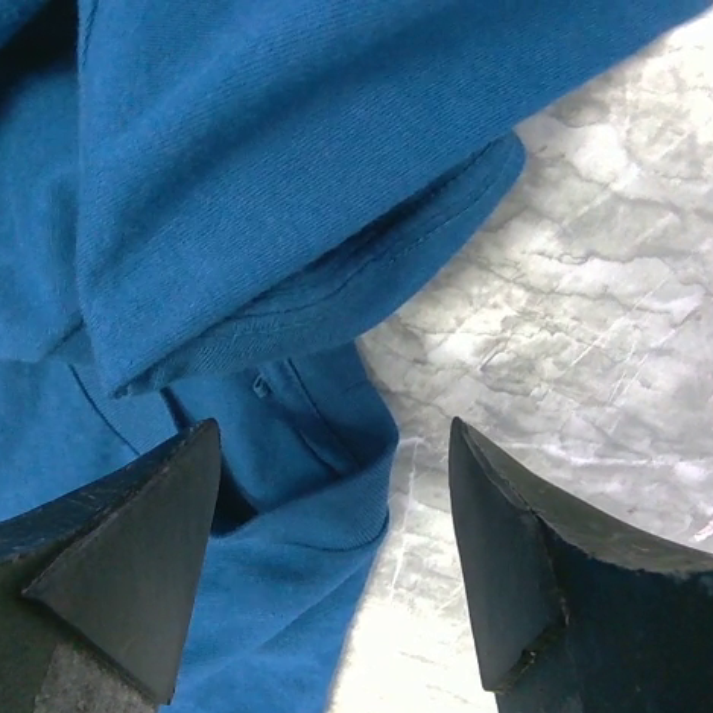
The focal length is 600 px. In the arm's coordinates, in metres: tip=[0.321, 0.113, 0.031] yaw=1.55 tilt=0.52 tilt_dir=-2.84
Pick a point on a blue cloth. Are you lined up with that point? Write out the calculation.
Blue cloth: pixel (146, 219)
Going straight down, the gripper lands at: (344, 407)
Error right in the image ≈ -0.029 m
Error up in the image ≈ 0.056 m
Image right, in the arm's axes = (cos(yaw), sin(yaw)) = (cos(1.55), sin(1.55)) = (0.021, 1.000)
Image up, in the arm's axes = (-sin(yaw), cos(yaw)) = (-1.000, 0.021)
Move = error right * image right + error up * image up = -0.029 * (0.021, 1.000) + 0.056 * (-1.000, 0.021) = (-0.057, -0.028) m
Target = tip + move = (0.321, 0.113) + (-0.057, -0.028) = (0.264, 0.085) m
Distance to move = sqrt((-0.057)^2 + (-0.028)^2) = 0.064 m
Lined up (within 0.02 m)? 0.064 >= 0.02, so no
